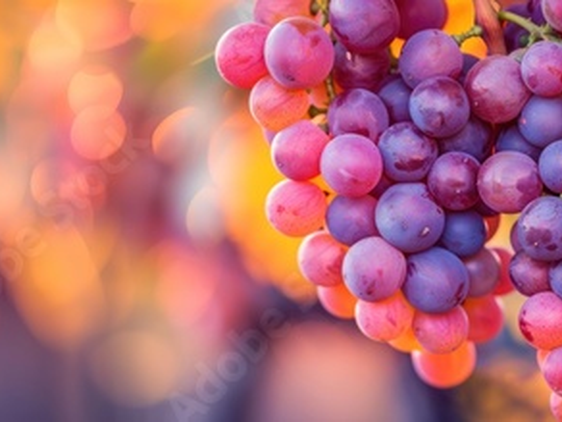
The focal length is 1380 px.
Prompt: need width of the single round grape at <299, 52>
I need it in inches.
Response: 0.7 in.

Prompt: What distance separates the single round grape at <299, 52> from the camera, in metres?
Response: 0.348 m.

